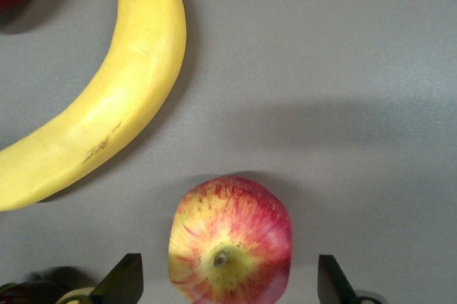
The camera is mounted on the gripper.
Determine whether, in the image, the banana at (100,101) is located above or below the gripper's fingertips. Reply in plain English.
In the image, the banana at (100,101) is above the gripper's fingertips.
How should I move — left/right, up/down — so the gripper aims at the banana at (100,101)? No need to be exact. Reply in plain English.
In the plane at right angles to the fingers, the tool must move to align with the banana at (100,101) by 7cm left and 9cm up.
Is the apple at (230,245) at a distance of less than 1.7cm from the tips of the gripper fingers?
no
